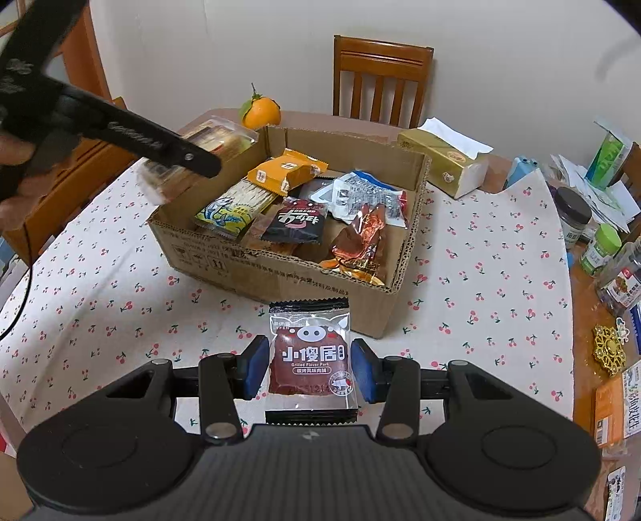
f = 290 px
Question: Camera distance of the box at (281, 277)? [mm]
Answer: 248 millimetres.

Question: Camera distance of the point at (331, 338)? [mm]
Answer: 149 millimetres.

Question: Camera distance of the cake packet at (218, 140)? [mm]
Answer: 215 millimetres.

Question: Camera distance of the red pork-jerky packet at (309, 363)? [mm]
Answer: 140 millimetres.

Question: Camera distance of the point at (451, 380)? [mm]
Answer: 81 millimetres.

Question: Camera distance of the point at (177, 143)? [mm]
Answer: 145 millimetres.

